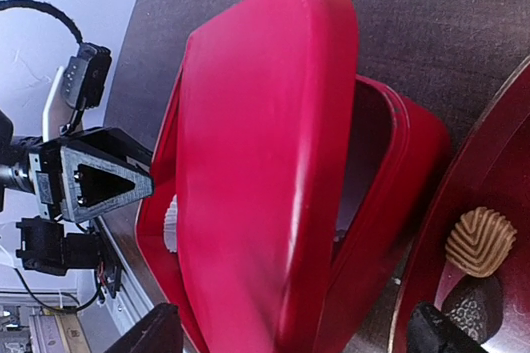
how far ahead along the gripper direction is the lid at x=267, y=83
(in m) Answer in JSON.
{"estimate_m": 0.034}
